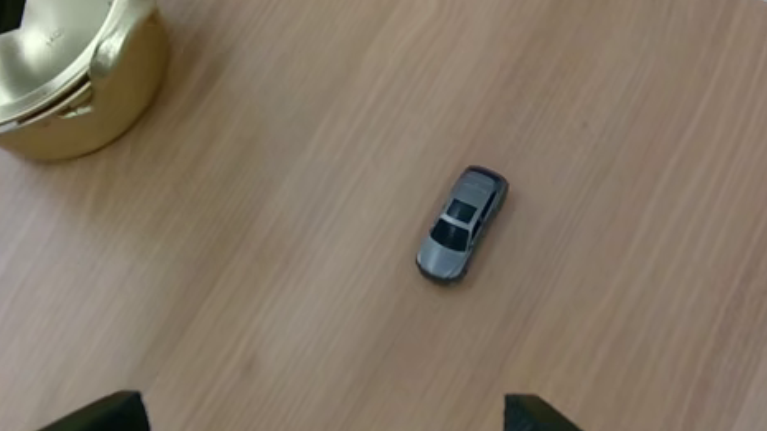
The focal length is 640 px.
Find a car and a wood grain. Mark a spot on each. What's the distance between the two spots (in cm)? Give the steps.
Car: pixel (480, 189), depth ≈ 33.2 cm
Wood grain: pixel (696, 271), depth ≈ 32.5 cm
Difference in the image plane ≈ 11.8 cm
Depth difference = 33.2 - 32.5 = 0.7 cm
Distance = √(difference in the image plane² + depth difference²) = √(11.8² + 0.7²) = 11.8 cm
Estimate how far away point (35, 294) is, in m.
0.369
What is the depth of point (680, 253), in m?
0.329
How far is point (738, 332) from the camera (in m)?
0.313
